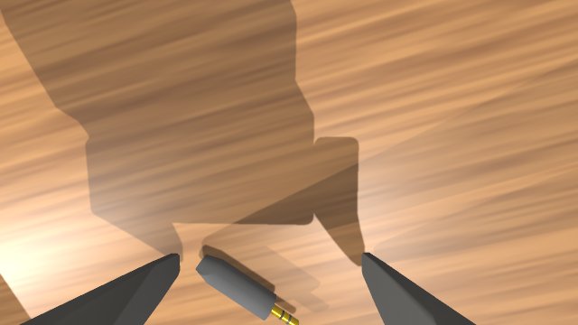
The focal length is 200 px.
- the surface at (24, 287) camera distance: 96 millimetres
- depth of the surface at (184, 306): 93 millimetres
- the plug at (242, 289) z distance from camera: 81 millimetres
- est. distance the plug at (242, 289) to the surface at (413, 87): 105 millimetres
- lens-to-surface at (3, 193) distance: 93 millimetres
